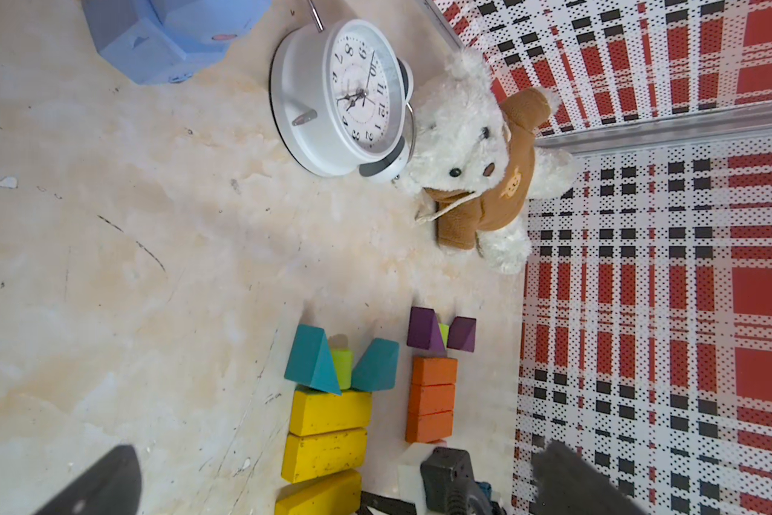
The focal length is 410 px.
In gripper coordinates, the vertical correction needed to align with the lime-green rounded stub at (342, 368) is 16 cm down.
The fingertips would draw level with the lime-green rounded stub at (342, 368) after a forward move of 20 cm.
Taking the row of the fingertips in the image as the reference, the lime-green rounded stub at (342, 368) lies above it.
